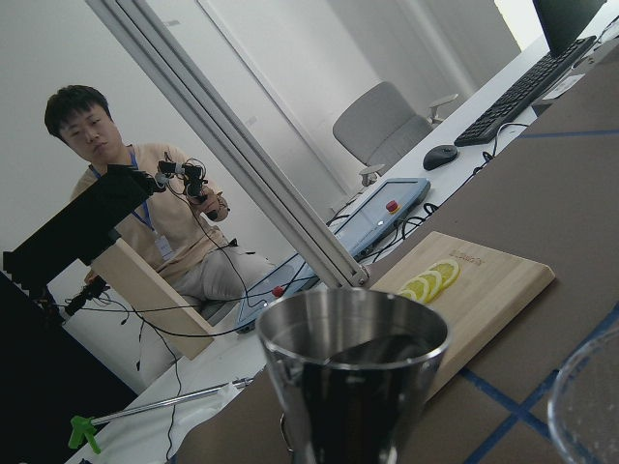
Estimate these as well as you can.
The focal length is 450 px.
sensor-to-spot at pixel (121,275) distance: 1.2 meters
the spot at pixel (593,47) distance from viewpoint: 1.1 meters
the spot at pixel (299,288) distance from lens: 1.1 meters
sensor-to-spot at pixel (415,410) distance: 0.2 meters
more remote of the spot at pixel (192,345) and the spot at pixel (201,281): the spot at pixel (201,281)
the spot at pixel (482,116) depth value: 1.3 meters
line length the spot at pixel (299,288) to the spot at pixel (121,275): 0.5 meters
